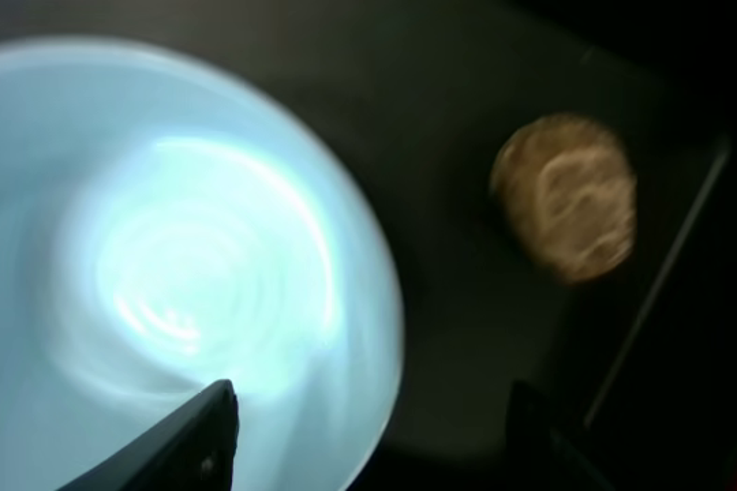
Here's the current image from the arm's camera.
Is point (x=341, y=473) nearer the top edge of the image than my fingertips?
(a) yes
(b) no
b
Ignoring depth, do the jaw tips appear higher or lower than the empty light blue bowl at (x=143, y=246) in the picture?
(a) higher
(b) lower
b
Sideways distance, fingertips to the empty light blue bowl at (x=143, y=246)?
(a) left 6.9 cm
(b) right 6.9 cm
a
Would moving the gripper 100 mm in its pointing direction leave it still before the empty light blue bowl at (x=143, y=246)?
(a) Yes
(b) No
b
